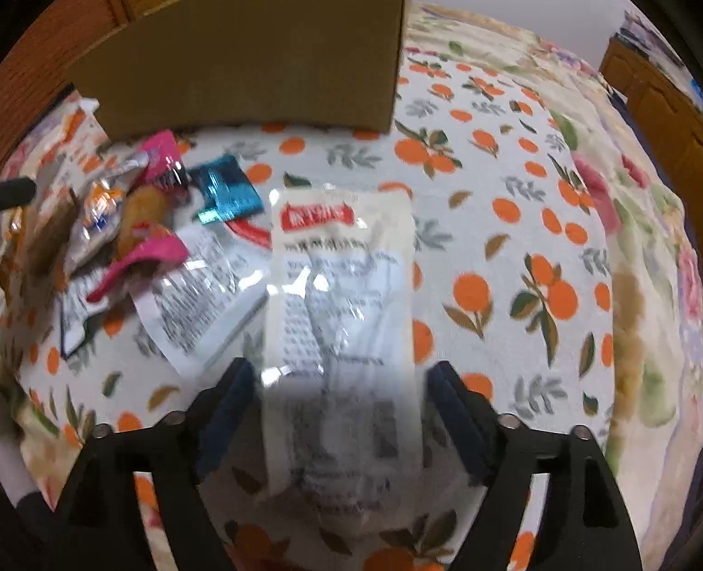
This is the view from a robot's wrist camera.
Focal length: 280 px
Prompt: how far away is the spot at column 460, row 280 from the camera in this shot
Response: 13.9cm

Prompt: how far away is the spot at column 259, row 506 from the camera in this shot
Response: 9.3cm

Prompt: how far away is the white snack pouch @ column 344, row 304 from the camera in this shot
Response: 12.6cm

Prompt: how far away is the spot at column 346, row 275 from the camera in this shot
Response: 13.0cm

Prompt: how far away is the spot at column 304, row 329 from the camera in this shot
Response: 12.1cm

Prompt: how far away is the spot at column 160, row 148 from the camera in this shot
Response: 13.4cm

